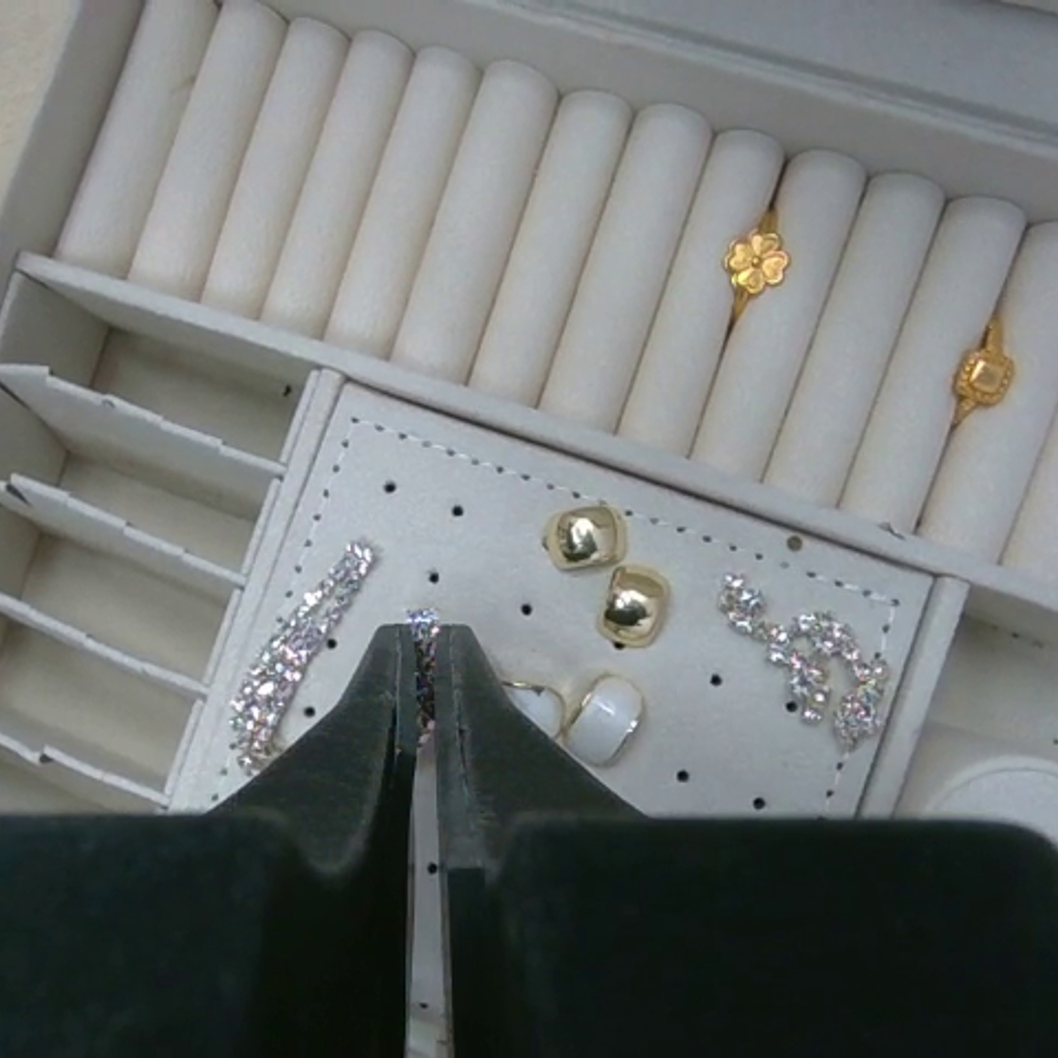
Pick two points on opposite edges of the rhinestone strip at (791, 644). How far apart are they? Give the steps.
True size ≈ 3.2 cm
Endpoints: (724, 585), (883, 724)
Size in the image = √((883 - 724)² + (724 - 585)²) = 211 px
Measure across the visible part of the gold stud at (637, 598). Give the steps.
True size ≈ 1.3 cm
Endpoints: (622, 645), (647, 569)
Size in the image = √((647 - 622)² + (645 - 569)²) = 80 px
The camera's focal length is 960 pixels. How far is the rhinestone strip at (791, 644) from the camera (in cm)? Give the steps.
Depth = focal length · true size / size in the image = 960 · 3.2 / 211 = 14.6 cm
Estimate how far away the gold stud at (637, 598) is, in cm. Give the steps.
Depth = focal length · true size / size in the image = 960 · 1.3 / 80 = 15.6 cm
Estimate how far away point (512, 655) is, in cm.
15.7
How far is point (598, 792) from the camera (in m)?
0.08
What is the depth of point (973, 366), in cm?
15.4
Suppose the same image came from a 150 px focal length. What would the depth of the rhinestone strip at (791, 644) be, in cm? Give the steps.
Depth = focal length · true size / size in the image = 150 · 3.2 / 211 = 2.3 cm
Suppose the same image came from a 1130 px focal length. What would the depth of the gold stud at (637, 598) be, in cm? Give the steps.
Depth = focal length · true size / size in the image = 1130 · 1.3 / 80 = 18.4 cm
